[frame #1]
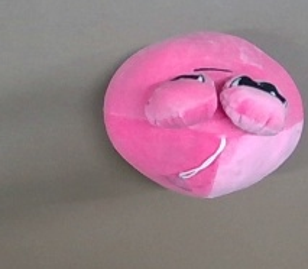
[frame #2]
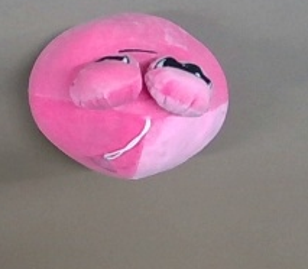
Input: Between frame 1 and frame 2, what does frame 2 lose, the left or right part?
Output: left
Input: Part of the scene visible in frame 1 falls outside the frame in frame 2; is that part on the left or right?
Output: left
